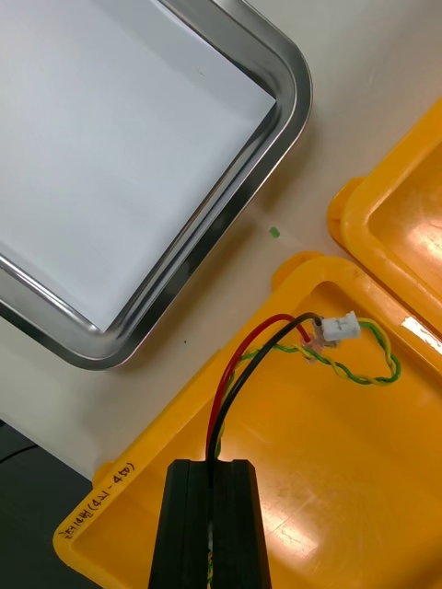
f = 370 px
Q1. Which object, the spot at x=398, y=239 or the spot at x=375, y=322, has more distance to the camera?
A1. The spot at x=398, y=239

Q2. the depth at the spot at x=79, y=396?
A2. 316 millimetres

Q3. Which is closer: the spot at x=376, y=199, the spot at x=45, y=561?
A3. The spot at x=376, y=199

